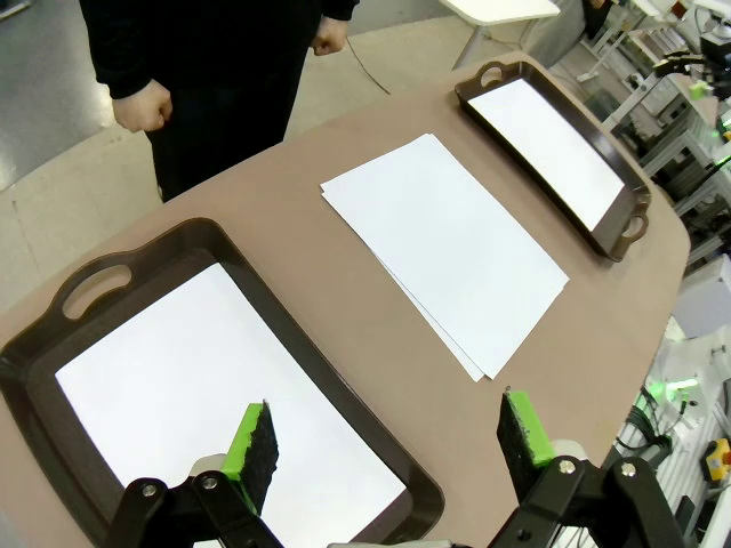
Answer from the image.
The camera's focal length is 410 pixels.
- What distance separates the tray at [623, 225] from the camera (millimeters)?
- Somewhere near 634 mm.
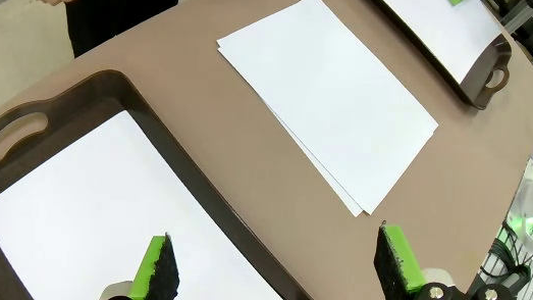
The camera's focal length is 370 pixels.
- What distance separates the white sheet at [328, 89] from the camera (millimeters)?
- Somewhere near 510 mm.
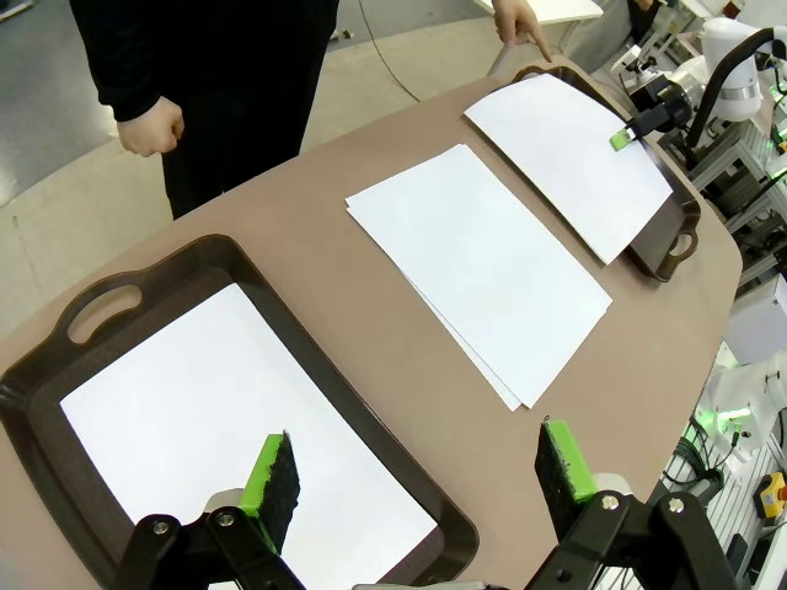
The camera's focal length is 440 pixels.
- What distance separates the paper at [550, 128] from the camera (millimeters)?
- Somewhere near 613 mm.
